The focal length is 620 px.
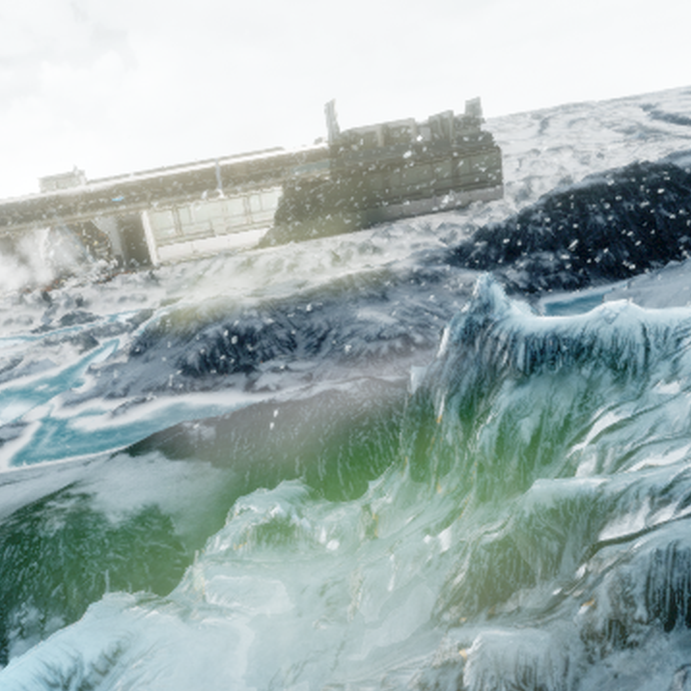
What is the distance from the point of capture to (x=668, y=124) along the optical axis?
47062 millimetres

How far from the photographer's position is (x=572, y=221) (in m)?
20.4

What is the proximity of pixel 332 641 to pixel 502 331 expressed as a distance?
262cm

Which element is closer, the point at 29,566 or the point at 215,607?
the point at 215,607

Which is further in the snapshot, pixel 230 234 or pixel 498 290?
pixel 230 234

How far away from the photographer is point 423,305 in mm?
16468

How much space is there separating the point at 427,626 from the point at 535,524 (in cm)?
113

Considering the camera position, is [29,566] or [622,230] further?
[622,230]

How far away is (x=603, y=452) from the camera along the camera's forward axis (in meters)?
3.80

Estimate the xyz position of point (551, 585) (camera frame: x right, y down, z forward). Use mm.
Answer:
(1034, 1230, 3334)

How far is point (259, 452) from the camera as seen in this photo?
931 cm

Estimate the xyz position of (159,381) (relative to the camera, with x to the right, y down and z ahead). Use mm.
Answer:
(-4609, 868, 14754)

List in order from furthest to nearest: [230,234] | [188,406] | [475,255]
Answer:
1. [230,234]
2. [475,255]
3. [188,406]

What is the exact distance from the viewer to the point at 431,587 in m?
4.26

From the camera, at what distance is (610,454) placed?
3749 millimetres

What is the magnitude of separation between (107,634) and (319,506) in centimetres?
295

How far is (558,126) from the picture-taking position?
169 ft

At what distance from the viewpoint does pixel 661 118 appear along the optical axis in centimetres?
4910

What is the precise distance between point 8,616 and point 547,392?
6354 mm

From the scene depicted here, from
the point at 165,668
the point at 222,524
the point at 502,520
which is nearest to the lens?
the point at 502,520

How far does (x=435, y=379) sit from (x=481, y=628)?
2397 mm

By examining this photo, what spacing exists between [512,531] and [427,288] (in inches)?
575

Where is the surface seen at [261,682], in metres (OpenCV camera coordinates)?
(-0.64, 2.48, 4.56)
